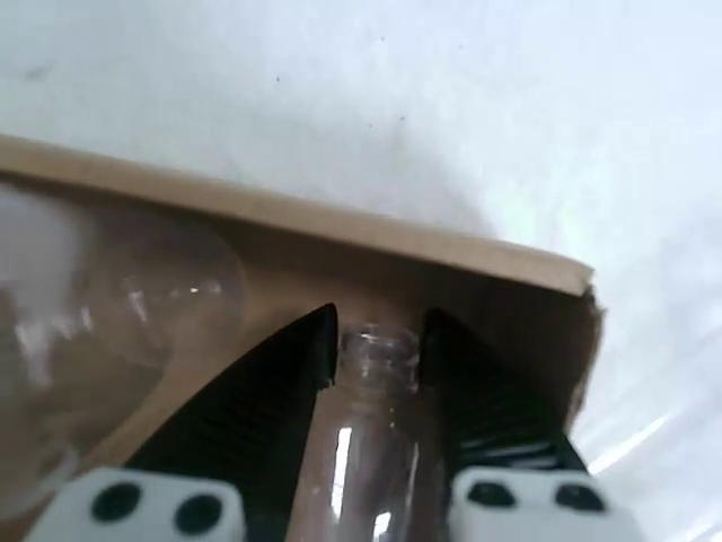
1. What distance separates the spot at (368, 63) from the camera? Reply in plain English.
The z-distance from the camera to the spot at (368, 63) is 14.4 centimetres.
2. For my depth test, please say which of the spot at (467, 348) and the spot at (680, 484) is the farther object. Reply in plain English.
Checking the spot at (467, 348) against the spot at (680, 484), the farther from the camera turns out to be the spot at (680, 484).
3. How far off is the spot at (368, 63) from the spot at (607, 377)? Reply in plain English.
A straight line from the spot at (607, 377) to the spot at (368, 63) would be 11.3 centimetres long.
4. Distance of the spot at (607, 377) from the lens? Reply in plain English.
From the viewpoint of this photo, the spot at (607, 377) is 14.8 centimetres away.
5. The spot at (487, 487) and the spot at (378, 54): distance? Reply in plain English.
A straight line from the spot at (487, 487) to the spot at (378, 54) would be 11.5 centimetres long.
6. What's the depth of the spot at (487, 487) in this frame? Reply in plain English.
The camera is separated from the spot at (487, 487) by 7.8 centimetres.
